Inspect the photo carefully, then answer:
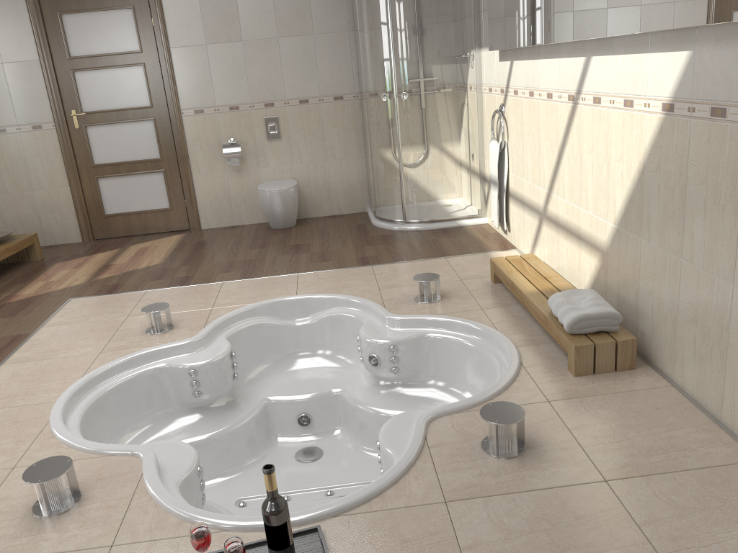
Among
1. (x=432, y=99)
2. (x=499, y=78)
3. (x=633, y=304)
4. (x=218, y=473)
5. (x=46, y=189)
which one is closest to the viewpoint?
(x=633, y=304)

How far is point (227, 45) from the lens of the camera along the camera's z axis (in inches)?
212

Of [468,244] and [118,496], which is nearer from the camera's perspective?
[118,496]

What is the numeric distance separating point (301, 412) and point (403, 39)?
2.84 m

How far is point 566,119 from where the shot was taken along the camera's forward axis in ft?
10.7

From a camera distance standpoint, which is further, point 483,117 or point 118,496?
point 483,117

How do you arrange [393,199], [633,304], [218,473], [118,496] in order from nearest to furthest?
[118,496] < [633,304] < [218,473] < [393,199]

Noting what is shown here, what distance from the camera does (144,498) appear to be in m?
2.09

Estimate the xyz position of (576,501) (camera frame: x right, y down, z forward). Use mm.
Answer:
(612, 666, 1889)

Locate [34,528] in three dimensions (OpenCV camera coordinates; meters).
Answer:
(-1.04, 0.79, 2.00)

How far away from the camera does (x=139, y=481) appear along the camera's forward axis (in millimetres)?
2193

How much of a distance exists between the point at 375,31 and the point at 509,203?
166 centimetres

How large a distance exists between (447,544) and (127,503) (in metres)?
1.04

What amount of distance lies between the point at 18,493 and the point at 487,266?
2844 mm

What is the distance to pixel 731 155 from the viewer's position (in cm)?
199

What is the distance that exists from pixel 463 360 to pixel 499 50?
7.40 feet

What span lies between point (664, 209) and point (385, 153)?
9.57 ft

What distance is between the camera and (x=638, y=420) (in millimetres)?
2266

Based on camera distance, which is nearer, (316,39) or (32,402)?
(32,402)

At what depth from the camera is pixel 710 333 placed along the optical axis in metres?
2.21

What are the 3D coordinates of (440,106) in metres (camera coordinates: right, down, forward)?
(0.54, -1.29, 4.84)

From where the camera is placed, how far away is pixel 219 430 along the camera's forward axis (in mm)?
3221

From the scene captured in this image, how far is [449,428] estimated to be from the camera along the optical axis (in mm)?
2321
